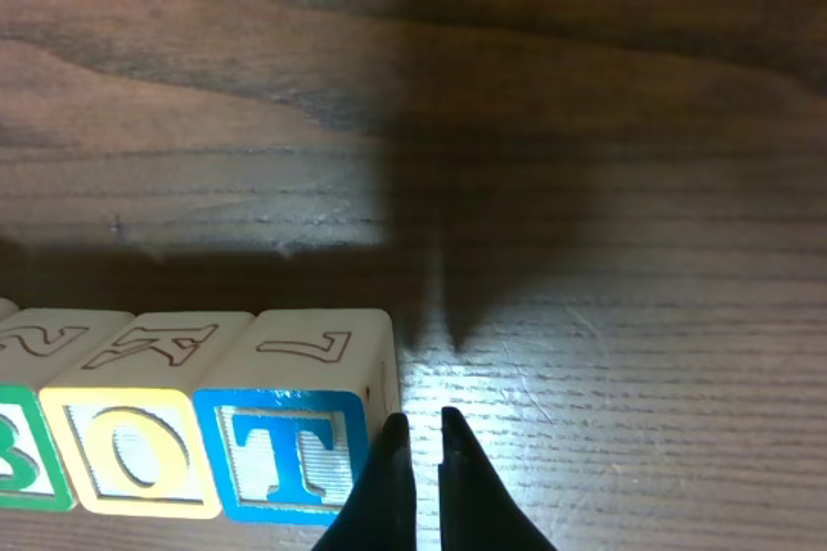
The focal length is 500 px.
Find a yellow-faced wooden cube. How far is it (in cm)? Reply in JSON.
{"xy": [118, 400], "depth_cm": 8.6}
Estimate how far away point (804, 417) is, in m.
0.105
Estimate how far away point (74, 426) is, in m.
0.090
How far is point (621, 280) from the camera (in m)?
0.099
